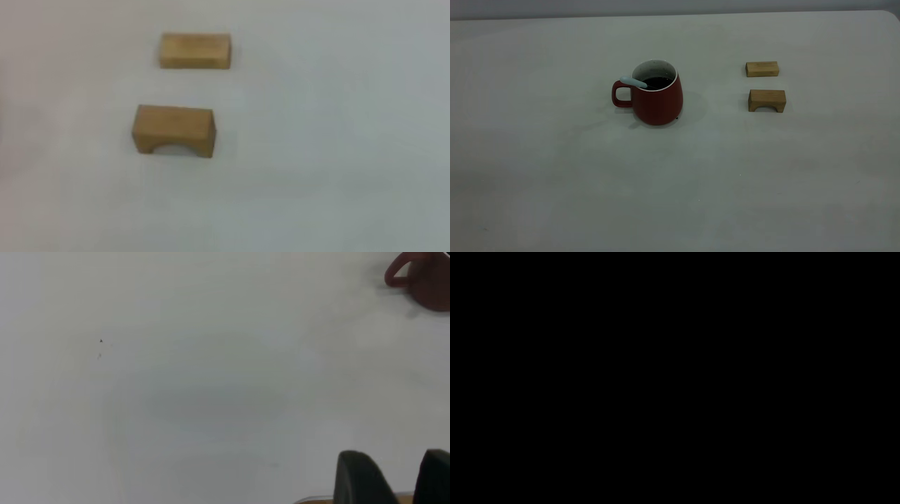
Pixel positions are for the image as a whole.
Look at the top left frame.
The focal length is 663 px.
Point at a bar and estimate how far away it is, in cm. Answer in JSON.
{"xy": [193, 50], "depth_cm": 60.9}
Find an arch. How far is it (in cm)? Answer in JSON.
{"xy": [175, 131], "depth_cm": 53.8}
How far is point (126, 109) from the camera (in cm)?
58.8
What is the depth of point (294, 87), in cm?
60.4
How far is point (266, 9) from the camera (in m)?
0.65
